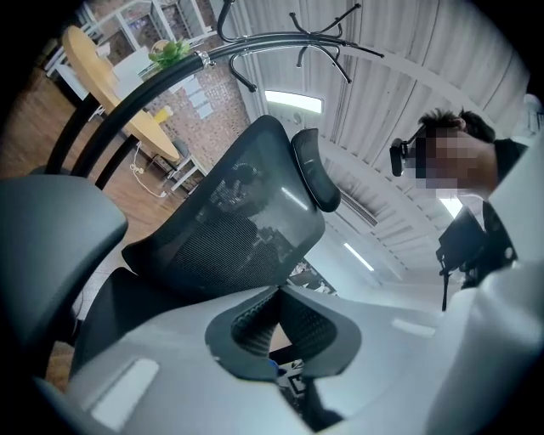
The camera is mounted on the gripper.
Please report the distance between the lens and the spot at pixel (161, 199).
It's about 1398 mm away.
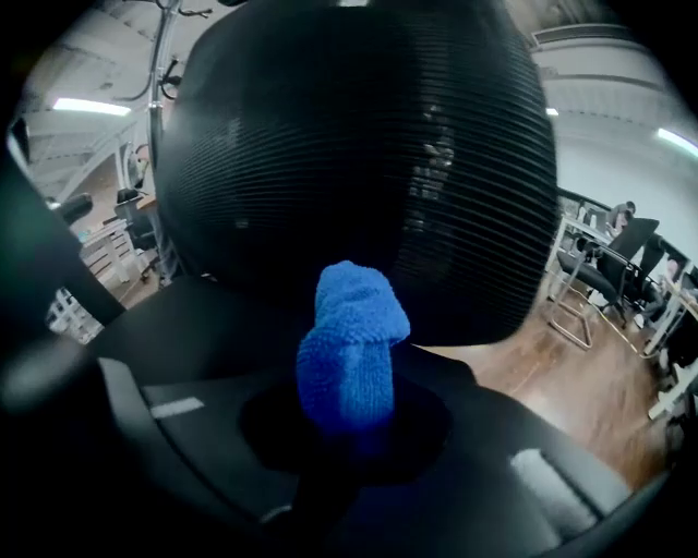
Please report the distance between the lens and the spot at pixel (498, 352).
It's about 679 mm away.
